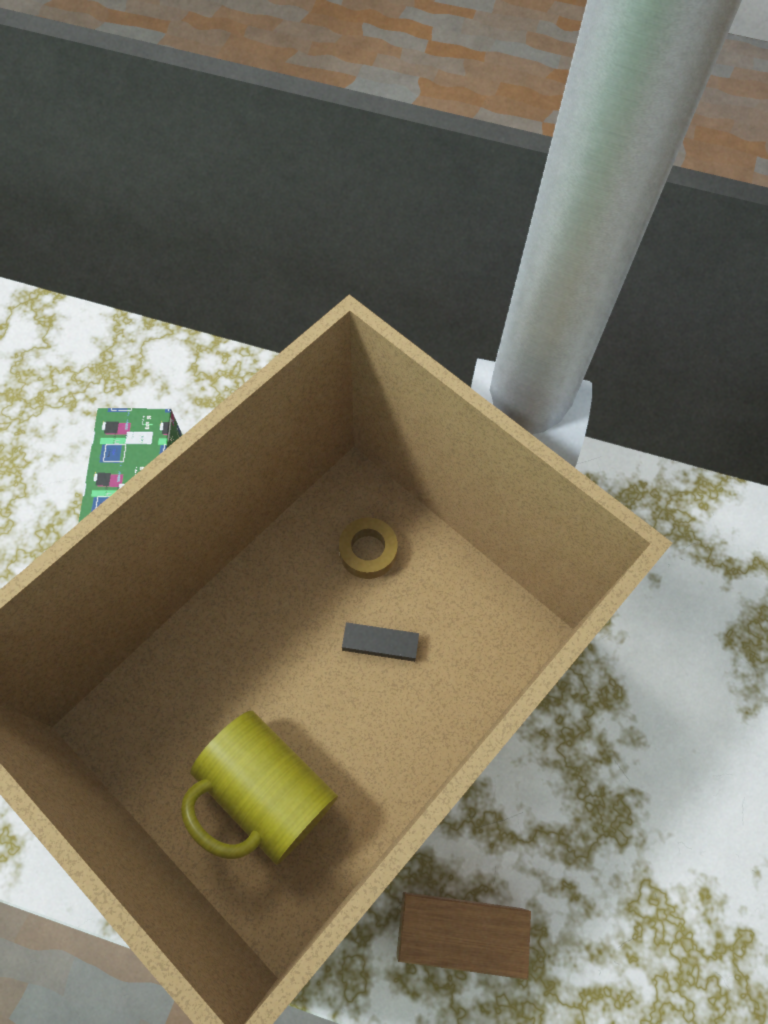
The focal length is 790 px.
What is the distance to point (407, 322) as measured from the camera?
91.4 cm

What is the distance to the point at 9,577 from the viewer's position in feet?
2.428

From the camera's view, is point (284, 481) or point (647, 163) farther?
point (284, 481)

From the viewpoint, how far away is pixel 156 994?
1.378m

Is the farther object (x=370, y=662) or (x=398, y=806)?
(x=370, y=662)

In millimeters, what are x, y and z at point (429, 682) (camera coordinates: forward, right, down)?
(705, 41, 152)

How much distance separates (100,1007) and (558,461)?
1.358 metres

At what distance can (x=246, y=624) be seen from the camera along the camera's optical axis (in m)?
0.723

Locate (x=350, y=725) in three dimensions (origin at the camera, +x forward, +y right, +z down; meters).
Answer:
(0.689, -0.029, 0.186)

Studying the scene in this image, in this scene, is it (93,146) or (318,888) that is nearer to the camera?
(318,888)

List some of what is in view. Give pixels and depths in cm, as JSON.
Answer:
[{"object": "mug", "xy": [256, 790], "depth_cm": 60.1}]

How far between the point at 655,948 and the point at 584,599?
280mm

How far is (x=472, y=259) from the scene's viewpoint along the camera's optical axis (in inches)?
31.16

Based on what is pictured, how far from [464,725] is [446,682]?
4.0 cm

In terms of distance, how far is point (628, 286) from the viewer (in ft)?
2.496

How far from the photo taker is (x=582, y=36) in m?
0.392

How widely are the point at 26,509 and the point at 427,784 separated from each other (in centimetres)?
46.1

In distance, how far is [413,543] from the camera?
75.8cm
